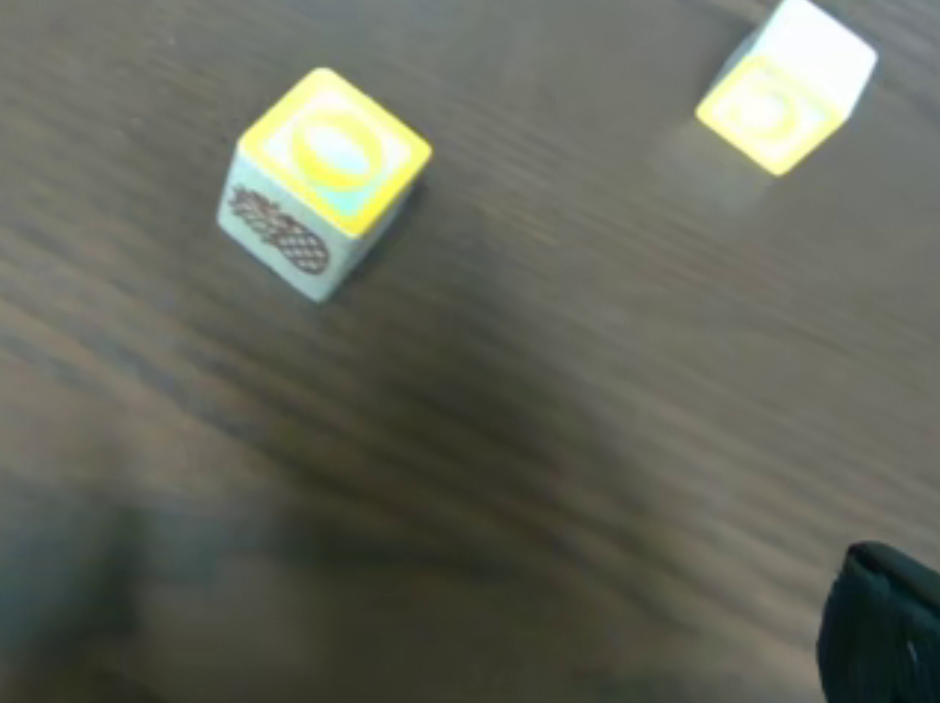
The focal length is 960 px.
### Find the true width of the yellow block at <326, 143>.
1.2 inches

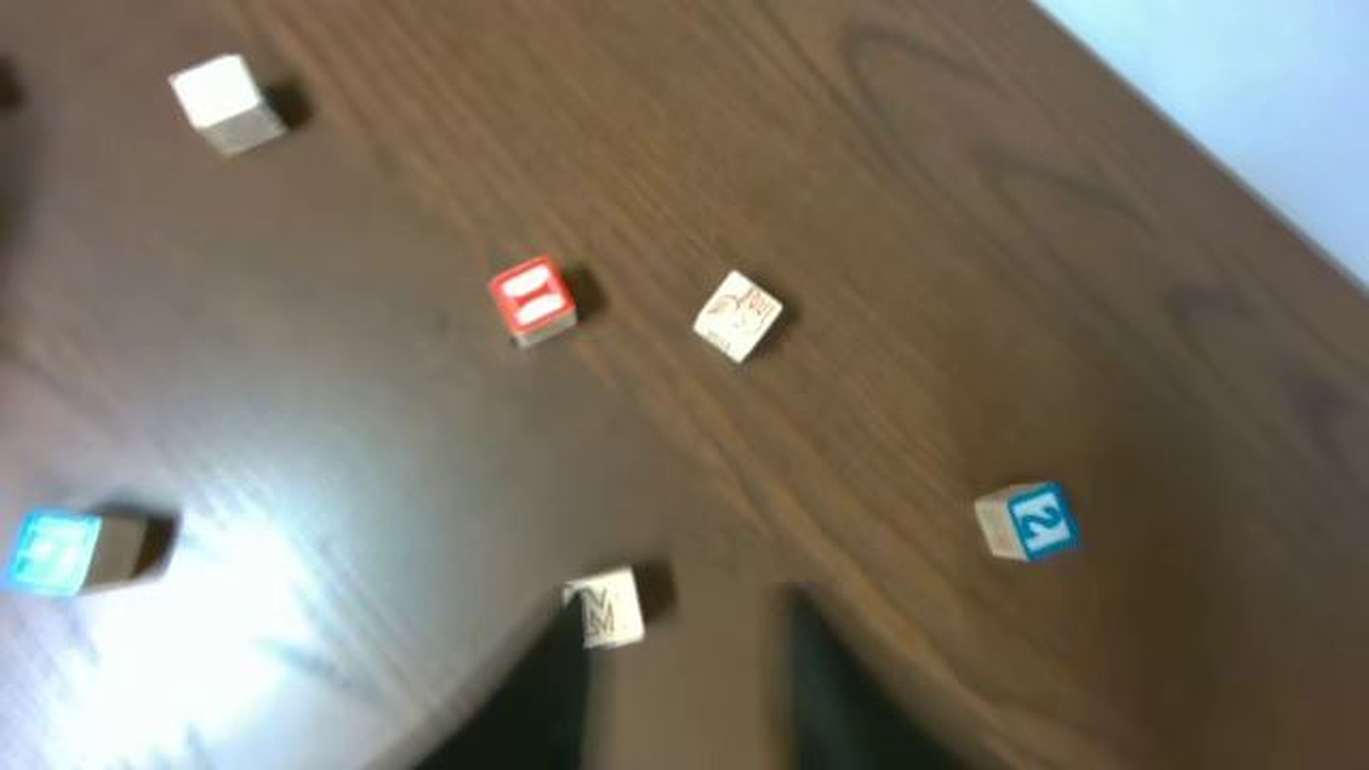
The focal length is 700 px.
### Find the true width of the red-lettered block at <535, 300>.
1.3 inches

